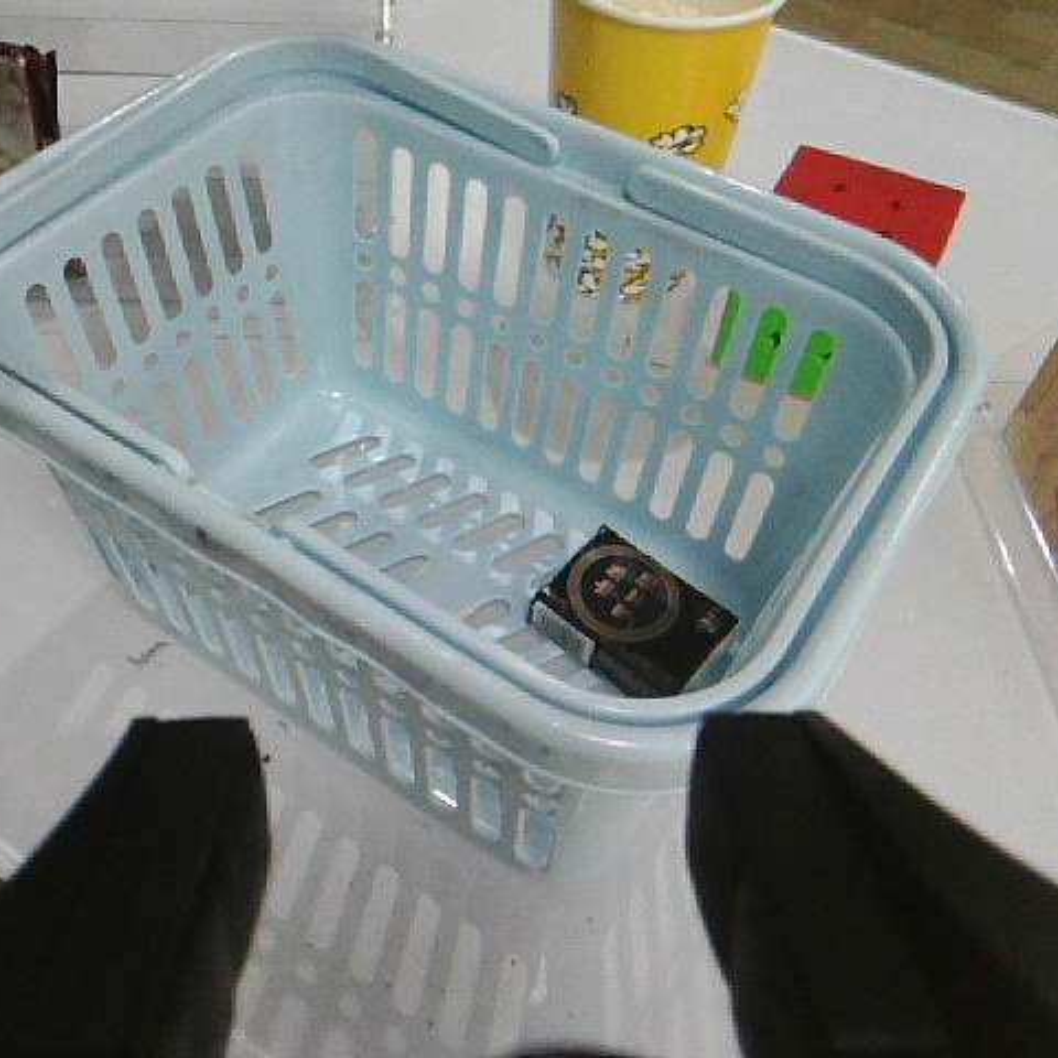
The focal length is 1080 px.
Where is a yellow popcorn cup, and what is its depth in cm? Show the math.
Pixel: (662, 76)
Endpoints: (552, 83), (750, 83)
Apparent size = 750 - 552 = 198 px
Actual size ≈ 9.7 cm
Distance from the camera = focal length × actual size / apparent size = 1080 × 9.7 / 198 = 52.9 cm
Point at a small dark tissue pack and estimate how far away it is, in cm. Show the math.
Pixel: (618, 611)
Endpoints: (562, 569), (698, 667)
Apparent size = √((698 - 562)² + (667 - 569)²) = 168 px
Actual size ≈ 7.0 cm
Distance from the camera = focal length × actual size / apparent size = 1080 × 7.0 / 168 = 45.0 cm
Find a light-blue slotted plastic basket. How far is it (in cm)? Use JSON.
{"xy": [342, 325], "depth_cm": 53.3}
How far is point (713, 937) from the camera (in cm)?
10.2
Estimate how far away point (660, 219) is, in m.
0.40
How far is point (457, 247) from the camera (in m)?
0.47
